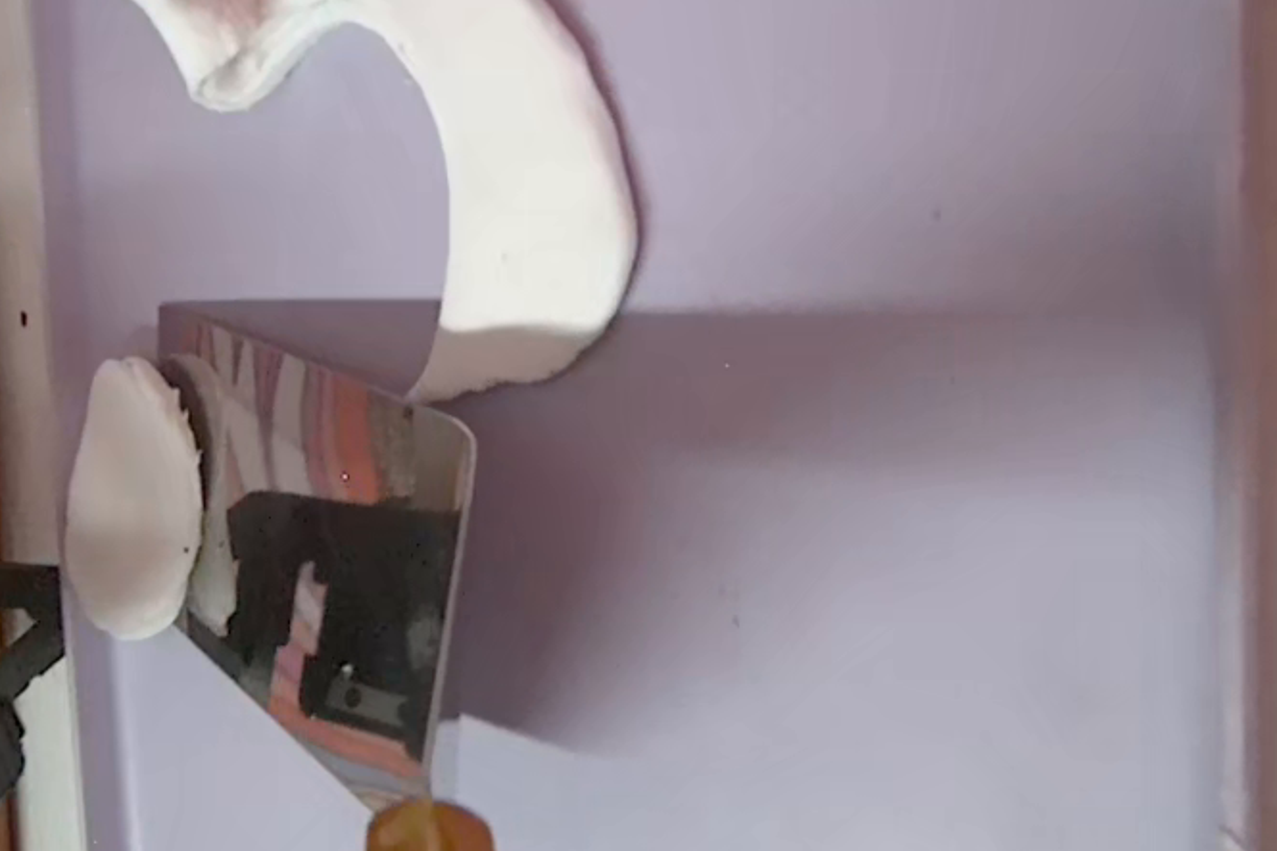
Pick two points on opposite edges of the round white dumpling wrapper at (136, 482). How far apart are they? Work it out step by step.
Real size ~ 6.3 cm
Edges: (124, 639), (146, 357)
Size in the image = sqrt((146 - 124)**2 + (639 - 357)**2) = 283 px
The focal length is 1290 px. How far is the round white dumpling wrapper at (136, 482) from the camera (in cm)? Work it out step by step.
Depth = focal length * real size / size in the image = 1290 * 6.3 / 283 = 28.7 cm
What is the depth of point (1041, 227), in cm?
15.9
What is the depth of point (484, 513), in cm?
23.6
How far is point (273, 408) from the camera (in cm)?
26.0
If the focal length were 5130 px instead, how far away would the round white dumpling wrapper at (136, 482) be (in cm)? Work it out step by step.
Depth = focal length * real size / size in the image = 5130 * 6.3 / 283 = 114.2 cm
